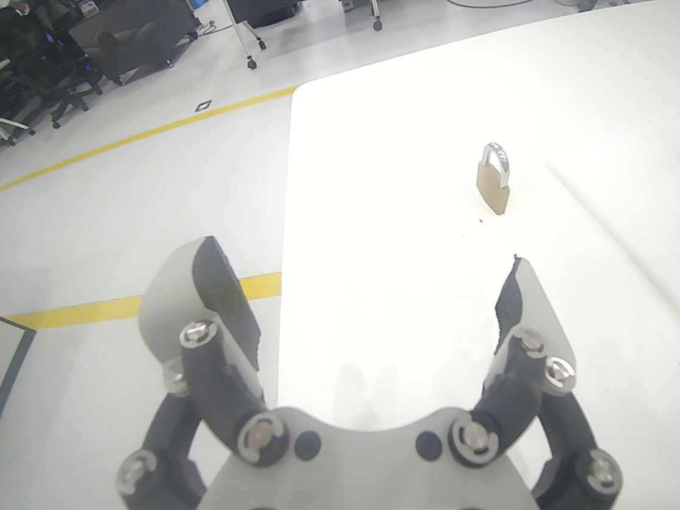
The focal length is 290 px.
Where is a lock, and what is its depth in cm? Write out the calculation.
Location: (495, 179)
Opposite edges: (491, 142), (493, 211)
Apparent span = sqrt((493 - 491)^2 + (211 - 142)^2) = 69 px
Physical span ≈ 6.4 cm
Distance from the camera = focal length * physical span / apparent span = 290 * 6.4 / 69 = 26.9 cm
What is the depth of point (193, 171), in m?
1.84
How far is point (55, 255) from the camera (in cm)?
172.0
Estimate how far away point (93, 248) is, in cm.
166.7
